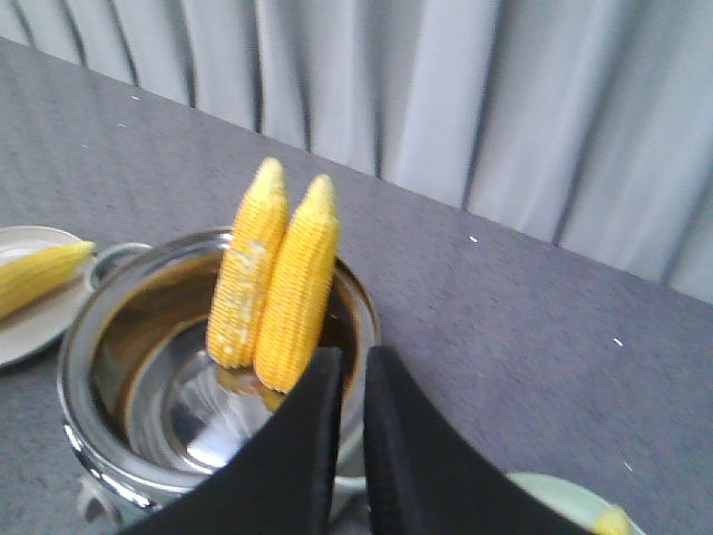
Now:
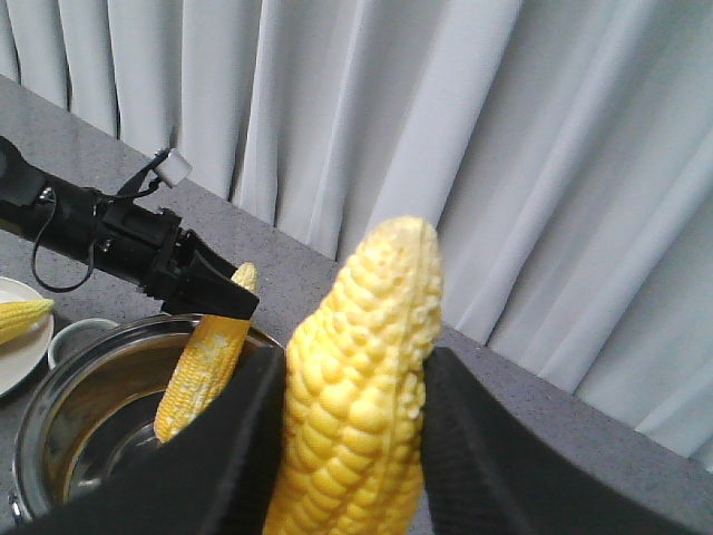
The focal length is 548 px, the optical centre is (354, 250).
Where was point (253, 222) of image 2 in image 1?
[285, 149]
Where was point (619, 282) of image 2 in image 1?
[709, 139]
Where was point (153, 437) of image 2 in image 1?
[208, 360]
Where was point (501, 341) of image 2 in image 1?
[572, 236]
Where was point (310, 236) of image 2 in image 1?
[346, 158]
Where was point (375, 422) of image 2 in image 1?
moved
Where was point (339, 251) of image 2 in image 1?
[381, 166]
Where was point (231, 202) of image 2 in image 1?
[260, 133]
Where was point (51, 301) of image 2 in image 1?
[92, 243]
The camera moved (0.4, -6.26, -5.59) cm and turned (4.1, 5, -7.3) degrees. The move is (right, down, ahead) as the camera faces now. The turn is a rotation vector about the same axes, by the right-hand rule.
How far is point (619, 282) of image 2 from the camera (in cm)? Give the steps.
In image 1: (709, 139)
Lens distortion: small
Corrected for the turn = (709, 139) rotated by (-4.1, -5, 7.3) degrees = (650, 224)
Disparity in y = 224 - 282 = -58 px
Pixels from centre = 224 - 250 = -26 px
Depth = (focal length * move down - pixels from centre * move ahead) / disparity = (548 * (-6.26) - (-26) * (-5.59)) / (-58) = (-3430.48 - 145.34) / (-58) = -3575.82 / (-58) = 61.7 cm
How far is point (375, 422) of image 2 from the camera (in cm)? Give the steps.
In image 1: it moved, so can't triangulate
Depth ≈ 8.7 cm
